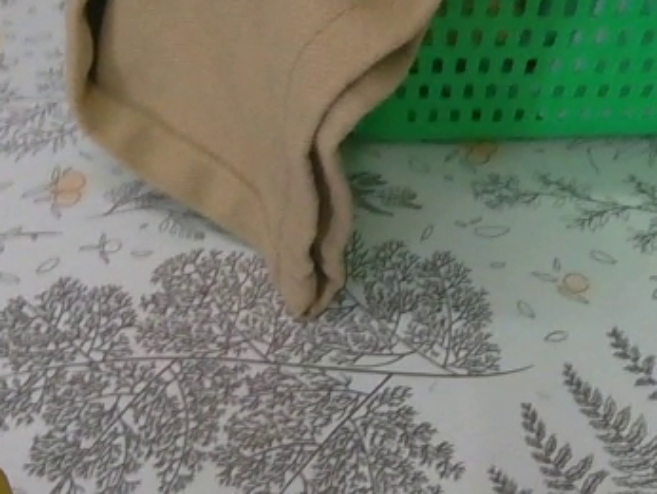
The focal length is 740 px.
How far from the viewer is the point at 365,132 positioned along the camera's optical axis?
0.261 metres

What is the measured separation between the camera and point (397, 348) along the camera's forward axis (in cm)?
21.3

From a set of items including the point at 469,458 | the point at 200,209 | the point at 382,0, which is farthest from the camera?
the point at 200,209

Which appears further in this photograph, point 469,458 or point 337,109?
point 469,458

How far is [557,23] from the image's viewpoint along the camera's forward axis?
8.02 inches

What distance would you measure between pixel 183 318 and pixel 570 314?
115 millimetres

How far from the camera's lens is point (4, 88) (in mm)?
303

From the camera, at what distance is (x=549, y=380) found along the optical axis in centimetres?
20.4

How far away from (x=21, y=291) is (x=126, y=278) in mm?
32

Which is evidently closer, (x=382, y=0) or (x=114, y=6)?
(x=382, y=0)

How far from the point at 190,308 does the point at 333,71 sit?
10.2cm

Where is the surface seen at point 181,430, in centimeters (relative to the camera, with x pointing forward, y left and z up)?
(20.1, 3.9, -4.9)

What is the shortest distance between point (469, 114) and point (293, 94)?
103mm

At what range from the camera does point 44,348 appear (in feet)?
0.724

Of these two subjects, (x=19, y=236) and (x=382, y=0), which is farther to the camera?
(x=19, y=236)

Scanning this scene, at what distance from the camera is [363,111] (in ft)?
0.507

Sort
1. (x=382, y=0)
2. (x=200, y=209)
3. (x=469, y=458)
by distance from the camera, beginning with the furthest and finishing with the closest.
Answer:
(x=200, y=209)
(x=469, y=458)
(x=382, y=0)

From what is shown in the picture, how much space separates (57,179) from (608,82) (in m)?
0.190

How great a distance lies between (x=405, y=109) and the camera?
0.245 meters

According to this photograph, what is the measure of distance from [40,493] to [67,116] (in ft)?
0.494

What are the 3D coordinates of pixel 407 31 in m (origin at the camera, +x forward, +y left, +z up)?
(0.151, -0.016, 0.045)

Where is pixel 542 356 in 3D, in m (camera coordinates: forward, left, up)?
(0.209, -0.061, -0.031)

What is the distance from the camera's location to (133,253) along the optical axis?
242 millimetres
